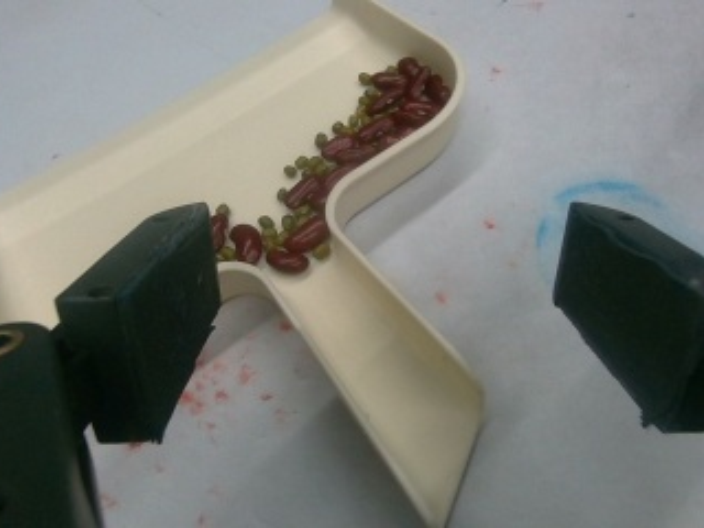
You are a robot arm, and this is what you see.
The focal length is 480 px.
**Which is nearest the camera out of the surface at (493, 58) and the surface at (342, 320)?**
the surface at (342, 320)

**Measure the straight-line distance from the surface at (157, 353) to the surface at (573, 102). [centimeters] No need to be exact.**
16 cm

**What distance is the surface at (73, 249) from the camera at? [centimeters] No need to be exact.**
17 cm

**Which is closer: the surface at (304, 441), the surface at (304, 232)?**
the surface at (304, 441)

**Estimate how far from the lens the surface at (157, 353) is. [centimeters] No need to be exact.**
8 cm

